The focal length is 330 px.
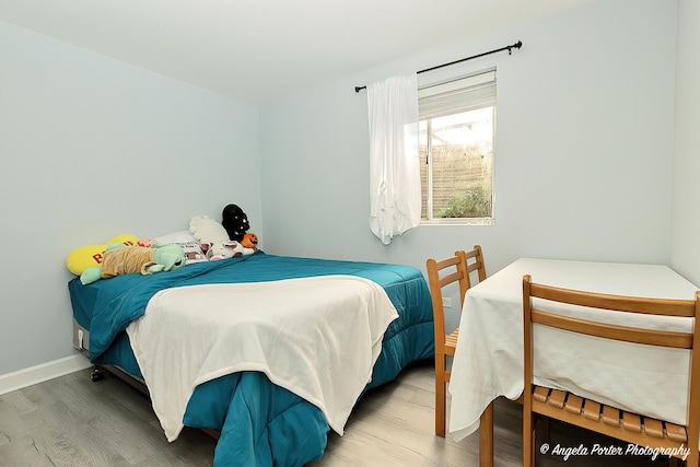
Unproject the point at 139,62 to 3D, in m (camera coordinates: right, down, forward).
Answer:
(-1.71, -1.39, 2.73)

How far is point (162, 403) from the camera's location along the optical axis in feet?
4.69

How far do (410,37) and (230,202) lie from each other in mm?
2290

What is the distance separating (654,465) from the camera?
4.46 ft

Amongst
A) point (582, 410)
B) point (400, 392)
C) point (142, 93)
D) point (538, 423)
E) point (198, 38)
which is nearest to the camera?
point (582, 410)

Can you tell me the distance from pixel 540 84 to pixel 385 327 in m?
1.85

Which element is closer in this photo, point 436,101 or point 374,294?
point 374,294

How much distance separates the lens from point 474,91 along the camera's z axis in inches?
98.0

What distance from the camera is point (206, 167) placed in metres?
3.29

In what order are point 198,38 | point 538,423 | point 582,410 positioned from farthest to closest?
point 198,38 → point 538,423 → point 582,410

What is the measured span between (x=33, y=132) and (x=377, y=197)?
245 centimetres

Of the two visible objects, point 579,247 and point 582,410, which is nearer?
point 582,410

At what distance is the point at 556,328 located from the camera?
3.48ft

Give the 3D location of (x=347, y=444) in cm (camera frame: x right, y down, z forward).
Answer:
(-1, 96, 153)

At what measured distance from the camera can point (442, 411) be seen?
157 centimetres

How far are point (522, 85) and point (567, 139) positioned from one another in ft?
1.54

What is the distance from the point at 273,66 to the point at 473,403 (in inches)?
111

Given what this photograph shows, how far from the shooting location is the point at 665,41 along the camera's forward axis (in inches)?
71.8

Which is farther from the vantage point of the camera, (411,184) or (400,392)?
(411,184)

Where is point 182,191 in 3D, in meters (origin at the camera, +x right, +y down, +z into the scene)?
(-1.55, -0.38, 3.10)

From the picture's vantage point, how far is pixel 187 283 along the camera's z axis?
1.91m

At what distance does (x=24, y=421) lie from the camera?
1.78m

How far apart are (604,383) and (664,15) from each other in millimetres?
2056
